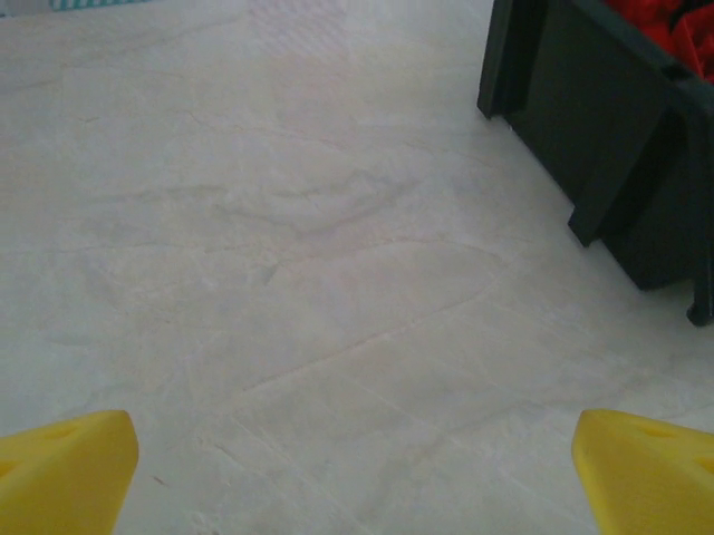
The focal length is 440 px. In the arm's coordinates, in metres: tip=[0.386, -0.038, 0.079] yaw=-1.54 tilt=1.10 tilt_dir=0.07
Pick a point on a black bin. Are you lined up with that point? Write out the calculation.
Black bin: pixel (602, 134)
Going straight down, the gripper lands at: (367, 490)
Gap right in the image ≈ 0.093 m
Gap up in the image ≈ 0.110 m
Image right, in the arm's axes = (cos(yaw), sin(yaw)) = (cos(-1.54), sin(-1.54)) = (0.031, -1.000)
Image up, in the arm's axes = (-sin(yaw), cos(yaw)) = (1.000, 0.031)
Move = gap right * image right + gap up * image up = 0.093 * (0.031, -1.000) + 0.110 * (1.000, 0.031) = (0.113, -0.090) m
Target = tip + move = (0.386, -0.038) + (0.113, -0.090) = (0.499, -0.128) m
Distance to move = sqrt(0.113^2 + (-0.090)^2) = 0.144 m
Lined up (within 0.02 m)? 0.144 >= 0.02, so no
